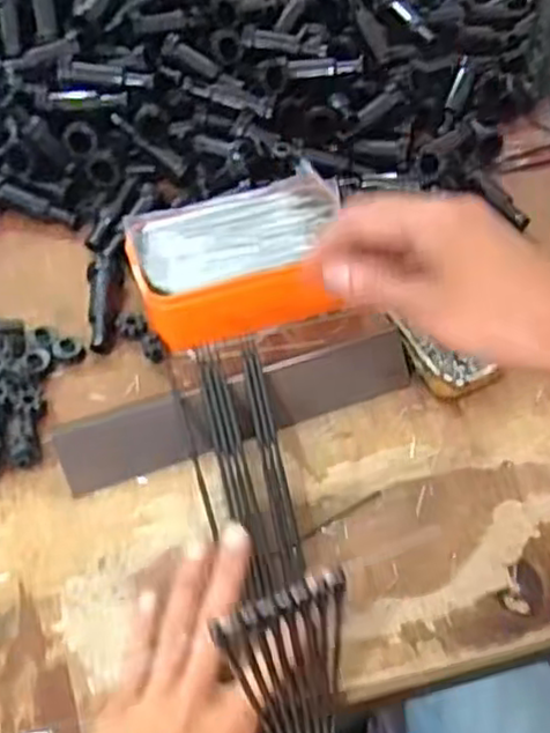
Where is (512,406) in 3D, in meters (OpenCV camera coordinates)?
(0.155, 0.026, 0.503)

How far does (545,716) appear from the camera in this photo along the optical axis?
56.6 cm

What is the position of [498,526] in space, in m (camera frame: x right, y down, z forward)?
(0.132, 0.095, 0.449)

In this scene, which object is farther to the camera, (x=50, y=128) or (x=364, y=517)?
(x=50, y=128)

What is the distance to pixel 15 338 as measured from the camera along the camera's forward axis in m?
0.54

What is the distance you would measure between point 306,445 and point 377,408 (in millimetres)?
54

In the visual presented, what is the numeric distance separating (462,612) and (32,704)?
0.23 metres

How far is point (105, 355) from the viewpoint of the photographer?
54.2 cm

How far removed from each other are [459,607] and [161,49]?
47.3 centimetres

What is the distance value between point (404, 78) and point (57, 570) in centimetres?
46.3

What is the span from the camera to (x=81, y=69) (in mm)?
619

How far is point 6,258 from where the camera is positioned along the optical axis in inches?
23.79

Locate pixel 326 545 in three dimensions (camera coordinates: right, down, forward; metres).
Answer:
(0.030, 0.104, 0.448)

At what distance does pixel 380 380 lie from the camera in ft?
1.69

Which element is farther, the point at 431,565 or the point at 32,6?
the point at 32,6

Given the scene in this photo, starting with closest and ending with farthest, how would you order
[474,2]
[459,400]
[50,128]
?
[459,400] → [50,128] → [474,2]

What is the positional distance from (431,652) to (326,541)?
88mm

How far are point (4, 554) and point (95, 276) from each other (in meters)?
0.20

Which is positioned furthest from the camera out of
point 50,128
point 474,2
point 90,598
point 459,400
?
point 474,2

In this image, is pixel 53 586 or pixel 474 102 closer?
pixel 53 586

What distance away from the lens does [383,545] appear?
0.44 meters

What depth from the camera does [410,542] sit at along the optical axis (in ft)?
1.46

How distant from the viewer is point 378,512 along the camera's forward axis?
0.46m
